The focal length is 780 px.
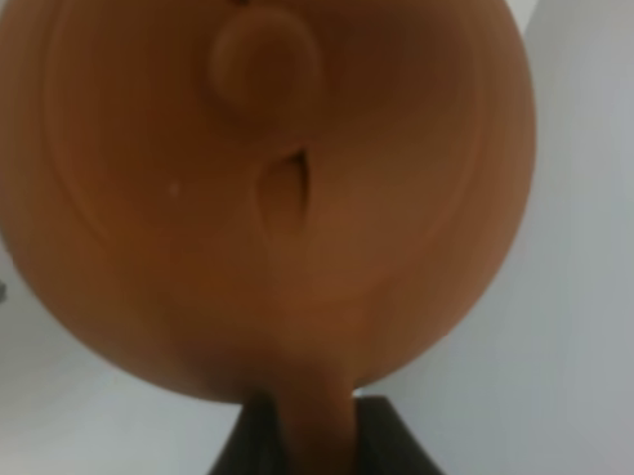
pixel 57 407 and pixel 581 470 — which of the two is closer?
pixel 57 407

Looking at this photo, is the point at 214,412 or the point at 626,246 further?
the point at 626,246

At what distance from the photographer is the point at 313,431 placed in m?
0.102

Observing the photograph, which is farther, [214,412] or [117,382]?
[214,412]

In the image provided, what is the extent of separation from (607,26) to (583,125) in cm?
5.6

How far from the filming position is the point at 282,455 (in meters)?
0.100

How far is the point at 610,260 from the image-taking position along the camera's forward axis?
450 mm

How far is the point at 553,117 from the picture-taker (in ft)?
1.518

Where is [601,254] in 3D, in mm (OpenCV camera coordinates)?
(160, 9, 452)

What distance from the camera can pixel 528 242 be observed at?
47.0cm

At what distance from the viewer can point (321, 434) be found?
4.02 inches

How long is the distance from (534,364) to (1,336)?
0.337 m

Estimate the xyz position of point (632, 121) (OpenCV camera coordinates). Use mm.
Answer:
(173, -64, 444)

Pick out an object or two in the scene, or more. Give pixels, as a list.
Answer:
- brown teapot [257,156]

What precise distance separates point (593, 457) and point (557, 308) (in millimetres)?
87

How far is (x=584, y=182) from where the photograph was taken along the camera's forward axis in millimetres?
456

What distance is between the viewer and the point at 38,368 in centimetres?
23.2

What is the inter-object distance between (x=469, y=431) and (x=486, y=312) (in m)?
0.075
